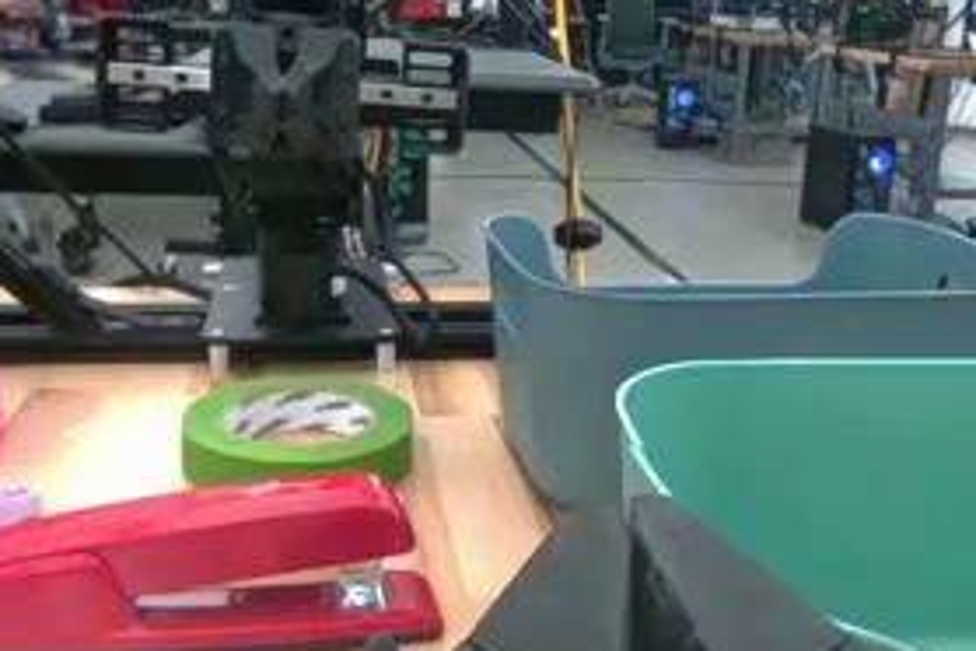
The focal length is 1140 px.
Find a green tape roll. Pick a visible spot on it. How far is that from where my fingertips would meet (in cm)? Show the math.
Where the fingertips would meet: pixel (632, 543), depth ≈ 10.9 cm
Green tape roll: pixel (239, 446), depth ≈ 55.9 cm
Forward = object depth − fingertip depth = 55.9 − 10.9 = 45.0 cm
Right of the fingertips ≈ -15.0 cm
Down from the fingertips ≈ 2.9 cm
Straight-line distance = √(forward² + right² + down²) = √(45.0² + (-15.0)² + 2.9²) = 47.5 cm
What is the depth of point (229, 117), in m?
0.552
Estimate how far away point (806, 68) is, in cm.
641.5
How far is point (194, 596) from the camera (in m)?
0.425
